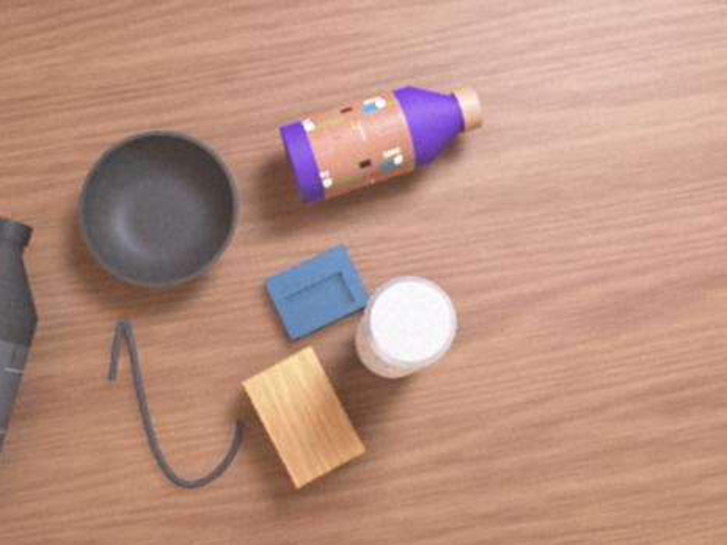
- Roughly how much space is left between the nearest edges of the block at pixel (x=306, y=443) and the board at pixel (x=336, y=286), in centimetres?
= 1.1
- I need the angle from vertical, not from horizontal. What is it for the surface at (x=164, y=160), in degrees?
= 50
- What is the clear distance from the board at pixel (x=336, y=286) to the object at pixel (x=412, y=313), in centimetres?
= 0.3
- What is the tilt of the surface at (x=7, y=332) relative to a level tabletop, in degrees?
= 51
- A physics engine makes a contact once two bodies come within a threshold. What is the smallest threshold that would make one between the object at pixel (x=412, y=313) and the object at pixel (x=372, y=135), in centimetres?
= 8.2
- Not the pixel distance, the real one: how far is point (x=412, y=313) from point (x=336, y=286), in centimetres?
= 13.9
